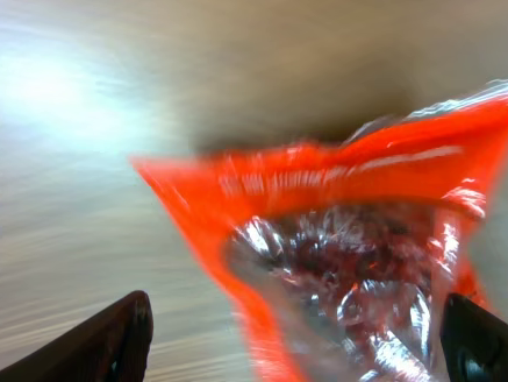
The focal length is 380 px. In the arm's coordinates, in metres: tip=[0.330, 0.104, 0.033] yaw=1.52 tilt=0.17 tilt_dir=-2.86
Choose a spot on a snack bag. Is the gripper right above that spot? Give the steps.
Snack bag: at (327, 228)
Spot straight below the gripper: (302, 245)
Offset right in the picture ≈ 0.008 m
Offset up in the picture ≈ 0.006 m
Picture right, in the arm's axes = (cos(yaw), sin(yaw)) = (cos(1.52), sin(1.52)) = (0.051, 0.999)
Picture up, in the arm's axes = (-sin(yaw), cos(yaw)) = (-0.999, 0.051)
Move = offset right × picture right + offset up × picture up = 0.008 × (0.051, 0.999) + 0.006 × (-0.999, 0.051) = (-0.006, 0.008) m
New position = tip + move = (0.330, 0.104) + (-0.006, 0.008) = (0.324, 0.112) m
Distance to move = √((-0.006)² + 0.008²) = 0.010 m
Lined up (within 0.02 m)? 0.010 < 0.02, so yes
